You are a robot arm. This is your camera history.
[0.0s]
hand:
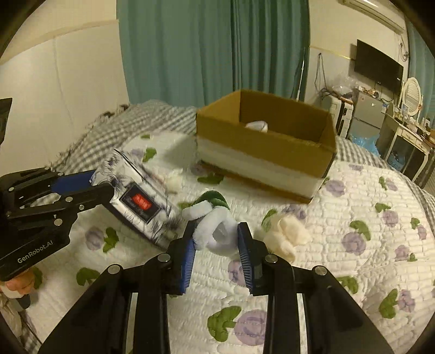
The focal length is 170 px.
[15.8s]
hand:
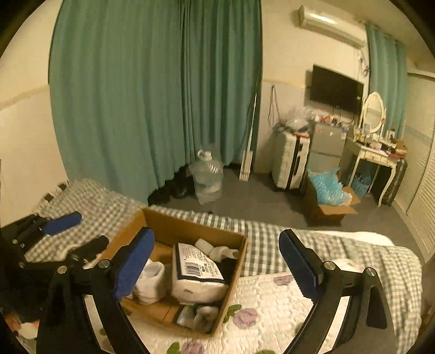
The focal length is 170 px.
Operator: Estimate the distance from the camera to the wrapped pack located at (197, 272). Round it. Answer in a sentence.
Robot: The distance between the lens and the wrapped pack located at (197, 272) is 22 centimeters.
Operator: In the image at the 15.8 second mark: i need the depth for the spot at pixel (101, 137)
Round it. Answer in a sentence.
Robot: Judging by eye, the spot at pixel (101, 137) is 82 centimeters from the camera.
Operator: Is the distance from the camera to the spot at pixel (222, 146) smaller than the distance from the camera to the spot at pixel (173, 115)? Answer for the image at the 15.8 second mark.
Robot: no
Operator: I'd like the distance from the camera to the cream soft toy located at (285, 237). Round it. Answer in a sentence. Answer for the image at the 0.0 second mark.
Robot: The cream soft toy located at (285, 237) has a depth from the camera of 18 centimeters.
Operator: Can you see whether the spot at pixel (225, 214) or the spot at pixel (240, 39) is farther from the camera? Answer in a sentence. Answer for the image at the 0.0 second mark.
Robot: Of the two, the spot at pixel (225, 214) and the spot at pixel (240, 39), the farther is the spot at pixel (240, 39).
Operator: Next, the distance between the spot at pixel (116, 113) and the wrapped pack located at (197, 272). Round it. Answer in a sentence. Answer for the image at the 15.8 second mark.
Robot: The wrapped pack located at (197, 272) lies at a distance from the spot at pixel (116, 113) of about 109 centimeters.
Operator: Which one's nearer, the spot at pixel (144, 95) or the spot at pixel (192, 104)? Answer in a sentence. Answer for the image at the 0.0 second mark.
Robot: In the comparison between the spot at pixel (144, 95) and the spot at pixel (192, 104), the closer to the camera is the spot at pixel (144, 95).
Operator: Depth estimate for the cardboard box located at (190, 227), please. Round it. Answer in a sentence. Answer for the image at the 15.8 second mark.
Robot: The camera sees the cardboard box located at (190, 227) at a depth of 30 centimeters.
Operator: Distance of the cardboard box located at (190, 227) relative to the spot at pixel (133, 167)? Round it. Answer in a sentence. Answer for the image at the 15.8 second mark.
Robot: Between the spot at pixel (133, 167) and the cardboard box located at (190, 227), the distance is 108 centimeters.
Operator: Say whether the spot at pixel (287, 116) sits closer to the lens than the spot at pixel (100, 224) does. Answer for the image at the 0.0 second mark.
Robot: no
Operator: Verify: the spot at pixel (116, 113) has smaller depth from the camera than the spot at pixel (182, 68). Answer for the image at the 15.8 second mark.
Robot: yes
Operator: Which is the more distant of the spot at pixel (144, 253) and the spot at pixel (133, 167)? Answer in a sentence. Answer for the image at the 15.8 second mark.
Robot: Comparing the spot at pixel (144, 253) with the spot at pixel (133, 167), the object at greater depth is the spot at pixel (133, 167).
